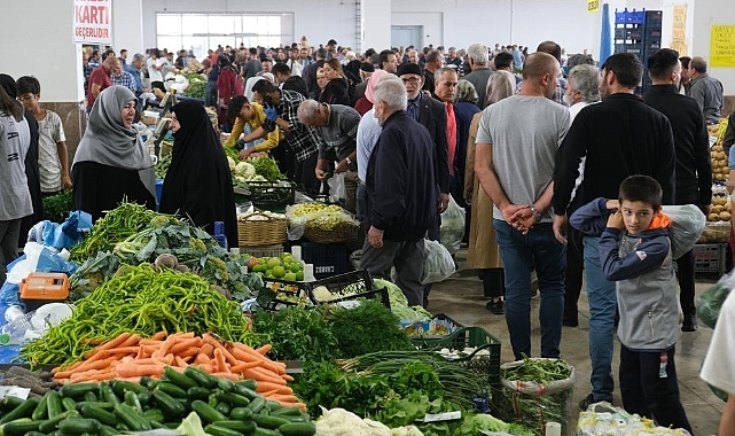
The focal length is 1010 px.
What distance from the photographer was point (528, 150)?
5727 millimetres

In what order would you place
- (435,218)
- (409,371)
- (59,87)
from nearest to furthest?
(409,371), (435,218), (59,87)

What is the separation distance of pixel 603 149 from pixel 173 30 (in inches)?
1433

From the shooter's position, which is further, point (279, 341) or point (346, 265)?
point (346, 265)

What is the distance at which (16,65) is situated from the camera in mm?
9992

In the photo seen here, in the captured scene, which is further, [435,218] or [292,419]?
[435,218]

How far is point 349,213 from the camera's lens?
27.9ft

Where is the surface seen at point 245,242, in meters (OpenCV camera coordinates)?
(-0.96, 0.19, 7.98)

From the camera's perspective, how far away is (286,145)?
11625mm

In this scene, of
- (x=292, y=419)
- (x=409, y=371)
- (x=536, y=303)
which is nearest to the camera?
(x=292, y=419)

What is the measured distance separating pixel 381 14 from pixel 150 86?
22.2 feet

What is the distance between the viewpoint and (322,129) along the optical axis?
8.80m

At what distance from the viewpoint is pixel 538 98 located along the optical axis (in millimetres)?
5750

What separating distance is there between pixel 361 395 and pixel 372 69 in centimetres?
869

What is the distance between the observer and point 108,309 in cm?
424

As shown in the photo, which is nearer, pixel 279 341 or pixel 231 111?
pixel 279 341

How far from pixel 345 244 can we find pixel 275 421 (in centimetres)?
539

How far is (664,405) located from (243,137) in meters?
7.26

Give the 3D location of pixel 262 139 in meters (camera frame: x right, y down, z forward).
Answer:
(-1.22, -0.91, 11.74)

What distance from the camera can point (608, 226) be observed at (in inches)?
201

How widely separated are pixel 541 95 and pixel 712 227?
367 centimetres

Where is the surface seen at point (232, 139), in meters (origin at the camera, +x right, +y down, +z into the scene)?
(-1.51, -0.88, 11.31)

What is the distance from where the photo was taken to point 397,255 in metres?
6.59
